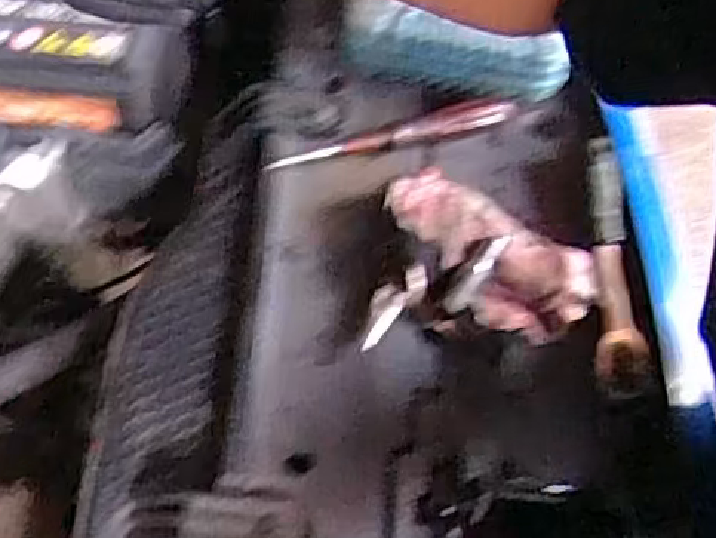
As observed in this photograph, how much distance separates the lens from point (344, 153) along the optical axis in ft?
2.063

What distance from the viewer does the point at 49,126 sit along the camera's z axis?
691mm

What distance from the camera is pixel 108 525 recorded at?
53.2cm

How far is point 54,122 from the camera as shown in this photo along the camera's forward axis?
688 mm

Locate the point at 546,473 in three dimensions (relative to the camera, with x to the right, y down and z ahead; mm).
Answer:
(119, 129, 553)

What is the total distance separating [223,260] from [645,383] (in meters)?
0.300

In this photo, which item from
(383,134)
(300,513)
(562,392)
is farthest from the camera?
(383,134)

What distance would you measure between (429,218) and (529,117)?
143 mm

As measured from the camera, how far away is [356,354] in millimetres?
571

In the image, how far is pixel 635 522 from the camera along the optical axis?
542 mm

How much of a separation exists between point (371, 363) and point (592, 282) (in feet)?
0.537

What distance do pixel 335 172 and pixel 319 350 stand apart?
0.142 meters

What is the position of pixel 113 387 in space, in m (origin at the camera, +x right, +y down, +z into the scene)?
(-0.165, 0.079, 0.581)

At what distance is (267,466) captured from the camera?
526 millimetres

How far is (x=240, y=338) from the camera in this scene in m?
0.582

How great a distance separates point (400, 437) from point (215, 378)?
0.130 m

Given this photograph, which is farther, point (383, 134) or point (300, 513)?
point (383, 134)

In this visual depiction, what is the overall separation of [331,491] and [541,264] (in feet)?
0.698

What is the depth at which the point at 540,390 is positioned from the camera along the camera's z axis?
570 millimetres

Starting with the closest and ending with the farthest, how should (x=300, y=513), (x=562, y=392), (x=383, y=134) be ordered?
(x=300, y=513) < (x=562, y=392) < (x=383, y=134)

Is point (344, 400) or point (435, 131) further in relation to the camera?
point (435, 131)

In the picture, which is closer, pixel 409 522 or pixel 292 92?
pixel 409 522

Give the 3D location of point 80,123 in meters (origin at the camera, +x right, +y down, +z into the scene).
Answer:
(-0.227, -0.119, 0.692)
